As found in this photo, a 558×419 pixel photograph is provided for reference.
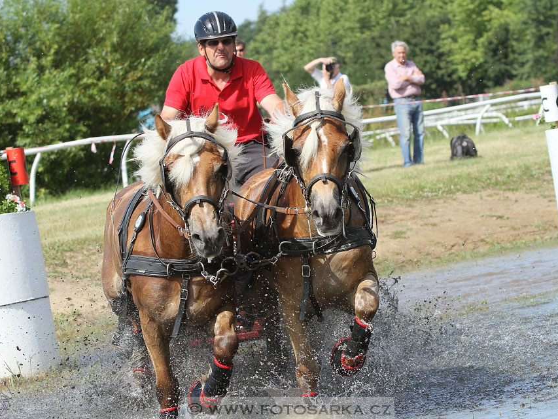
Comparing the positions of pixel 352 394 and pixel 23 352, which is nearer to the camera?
pixel 352 394

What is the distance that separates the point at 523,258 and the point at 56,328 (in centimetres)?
601

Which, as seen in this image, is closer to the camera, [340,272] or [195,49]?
[340,272]

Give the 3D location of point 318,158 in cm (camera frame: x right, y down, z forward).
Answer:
(23, -29, 862)

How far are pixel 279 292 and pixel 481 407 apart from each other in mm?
1565

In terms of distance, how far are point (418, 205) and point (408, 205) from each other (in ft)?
0.50

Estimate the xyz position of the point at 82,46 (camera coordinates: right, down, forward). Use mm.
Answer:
(-4736, -3926, 36659)

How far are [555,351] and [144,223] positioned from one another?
125 inches

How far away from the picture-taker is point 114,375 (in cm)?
1155

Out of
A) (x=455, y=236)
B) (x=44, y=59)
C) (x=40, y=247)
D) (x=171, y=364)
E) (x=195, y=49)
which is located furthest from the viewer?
(x=195, y=49)

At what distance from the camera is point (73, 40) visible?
36286 mm

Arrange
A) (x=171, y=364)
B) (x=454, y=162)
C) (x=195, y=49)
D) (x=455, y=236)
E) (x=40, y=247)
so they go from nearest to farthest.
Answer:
1. (x=171, y=364)
2. (x=40, y=247)
3. (x=455, y=236)
4. (x=454, y=162)
5. (x=195, y=49)

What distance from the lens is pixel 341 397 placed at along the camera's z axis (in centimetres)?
999

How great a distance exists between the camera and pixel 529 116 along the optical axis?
3974cm

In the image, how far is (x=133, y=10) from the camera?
39684mm

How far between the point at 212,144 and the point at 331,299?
53.6 inches

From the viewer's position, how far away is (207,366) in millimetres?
11106

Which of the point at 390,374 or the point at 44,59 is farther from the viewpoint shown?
the point at 44,59

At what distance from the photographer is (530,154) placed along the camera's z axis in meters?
28.7

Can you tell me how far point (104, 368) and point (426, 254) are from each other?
7556 mm

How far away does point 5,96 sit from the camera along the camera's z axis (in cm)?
3392

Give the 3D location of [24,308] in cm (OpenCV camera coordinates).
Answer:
(-208, 80, 1244)

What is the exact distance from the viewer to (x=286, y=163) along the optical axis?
354 inches
